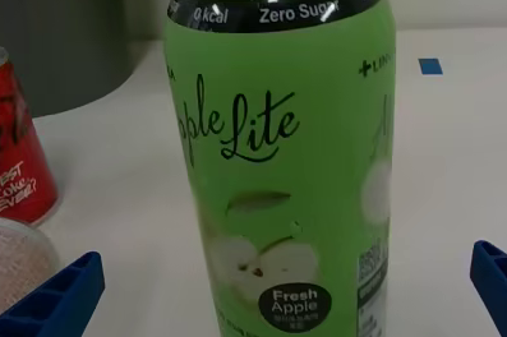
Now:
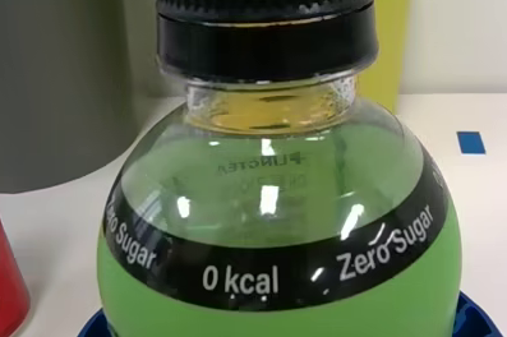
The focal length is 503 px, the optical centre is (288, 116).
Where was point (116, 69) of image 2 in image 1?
[113, 7]
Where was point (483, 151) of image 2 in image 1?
[440, 72]
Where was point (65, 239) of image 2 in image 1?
[79, 150]
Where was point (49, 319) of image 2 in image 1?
[75, 205]
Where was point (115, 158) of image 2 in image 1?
[114, 89]
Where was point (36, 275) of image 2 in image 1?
[58, 176]
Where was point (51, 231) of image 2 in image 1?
[66, 146]
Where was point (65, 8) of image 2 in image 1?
out of view
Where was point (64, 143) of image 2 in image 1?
[70, 73]
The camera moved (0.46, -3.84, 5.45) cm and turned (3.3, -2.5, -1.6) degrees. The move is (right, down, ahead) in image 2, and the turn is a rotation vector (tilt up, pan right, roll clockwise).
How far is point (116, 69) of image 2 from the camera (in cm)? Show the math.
Match in image 1: (113, 7)
Lens distortion: small
With the camera's turn undone = (113, 7) rotated by (-3.3, 2.5, 1.6) degrees = (142, 34)
Disparity in y = 34 - 69 = -35 px
Pixels from centre = 34 - 116 = -82 px
Depth = (focal length * move down - pixels from centre * move ahead) / disparity = (503 * (-3.84) - (-82) * 5.45) / (-35) = (-1931.52 - (-446.9)) / (-35) = -1484.62 / (-35) = 42.4 cm
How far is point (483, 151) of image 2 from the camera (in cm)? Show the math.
Match in image 1: (440, 72)
Lens distortion: small
With the camera's turn undone = (440, 72) rotated by (-3.3, 2.5, 1.6) degrees = (465, 105)
Disparity in y = 105 - 151 = -46 px
Pixels from centre = 105 - 116 = -11 px
Depth = (focal length * move down - pixels from centre * move ahead) / disparity = (503 * (-3.84) - (-11) * 5.45) / (-46) = (-1931.52 - (-59.95)) / (-46) = -1871.57 / (-46) = 40.7 cm
